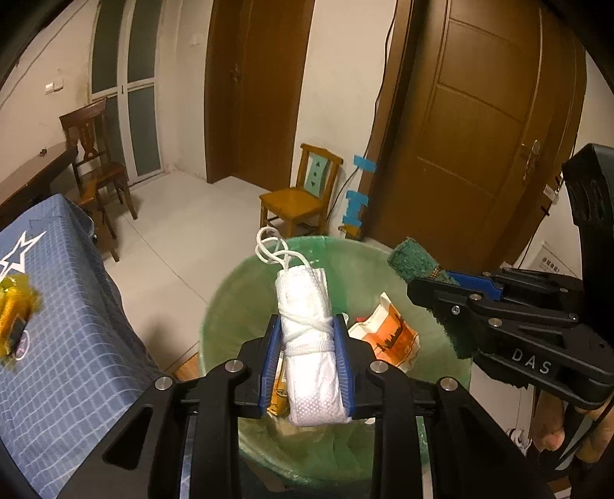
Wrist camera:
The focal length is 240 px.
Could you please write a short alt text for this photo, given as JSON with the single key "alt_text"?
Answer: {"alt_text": "A black gripper holds a bundled white item with looped cords over a green bin in a tiled room."}
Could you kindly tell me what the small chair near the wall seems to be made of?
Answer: The small chair seems to be made mostly of wood.
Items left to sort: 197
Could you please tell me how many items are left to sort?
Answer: 197 items
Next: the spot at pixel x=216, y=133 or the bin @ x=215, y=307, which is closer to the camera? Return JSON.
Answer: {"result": "bin @ x=215, y=307"}
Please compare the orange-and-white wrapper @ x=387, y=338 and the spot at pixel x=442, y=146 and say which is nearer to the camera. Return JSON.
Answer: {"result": "orange-and-white wrapper @ x=387, y=338"}
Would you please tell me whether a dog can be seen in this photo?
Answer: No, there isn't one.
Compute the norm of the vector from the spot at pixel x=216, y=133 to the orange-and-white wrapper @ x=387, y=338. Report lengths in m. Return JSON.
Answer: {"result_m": 1.886}
